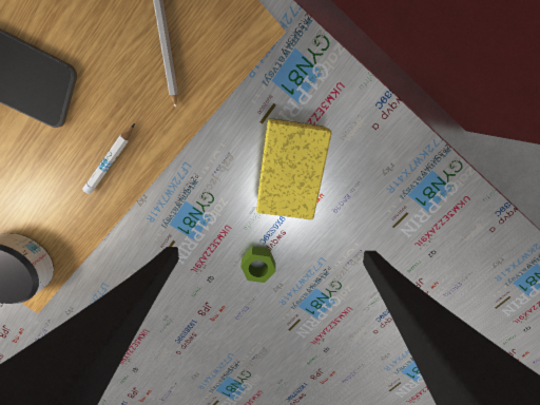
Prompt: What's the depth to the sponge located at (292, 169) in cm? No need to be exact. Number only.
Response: 30

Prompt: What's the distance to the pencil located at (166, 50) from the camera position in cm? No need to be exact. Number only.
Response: 28

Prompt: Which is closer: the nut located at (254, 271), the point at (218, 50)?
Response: point at (218, 50)

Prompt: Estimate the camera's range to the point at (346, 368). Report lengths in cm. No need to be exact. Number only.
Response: 44

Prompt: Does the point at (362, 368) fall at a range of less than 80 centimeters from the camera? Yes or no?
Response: Yes.

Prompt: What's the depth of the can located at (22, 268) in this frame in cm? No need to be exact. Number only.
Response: 34

